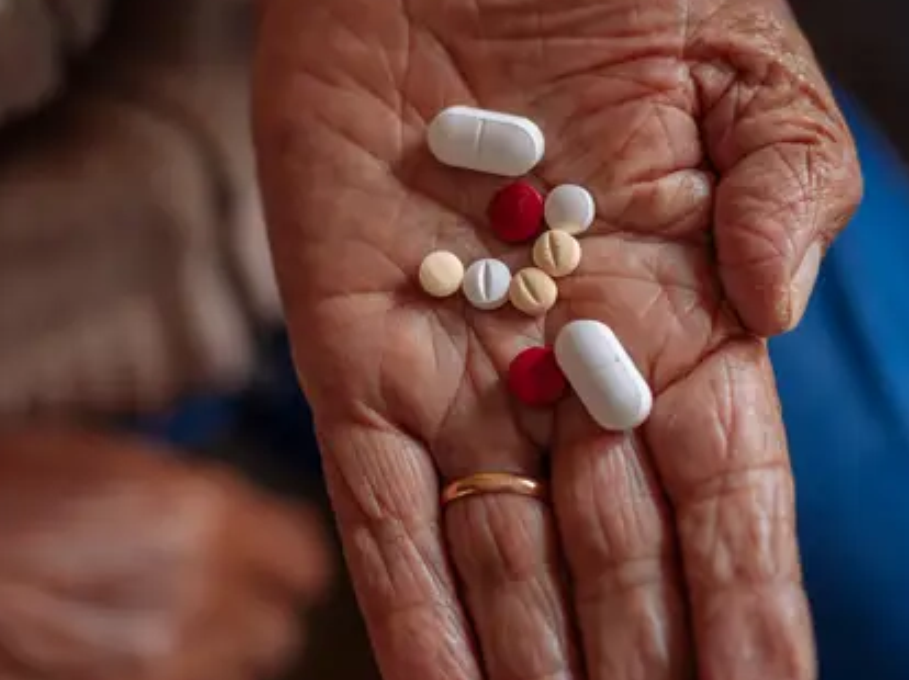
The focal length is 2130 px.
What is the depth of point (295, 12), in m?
0.375
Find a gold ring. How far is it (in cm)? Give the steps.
Pixel: (492, 485)
Edge pixels: (444, 488), (543, 485)
Size in pixels = √((543 - 444)² + (488 - 485)²) = 99 px
Physical size ≈ 1.6 cm
Depth = focal length · physical size / size in pixels = 2130 · 1.6 / 99 = 34.4 cm
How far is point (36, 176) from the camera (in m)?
0.436
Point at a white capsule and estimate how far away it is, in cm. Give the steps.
Pixel: (486, 141)
Edge pixels: (429, 132), (545, 150)
Size in pixels = √((545 - 429)² + (150 - 132)²) = 117 px
Physical size ≈ 2.0 cm
Depth = focal length · physical size / size in pixels = 2130 · 2.0 / 117 = 36.4 cm
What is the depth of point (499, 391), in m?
0.354
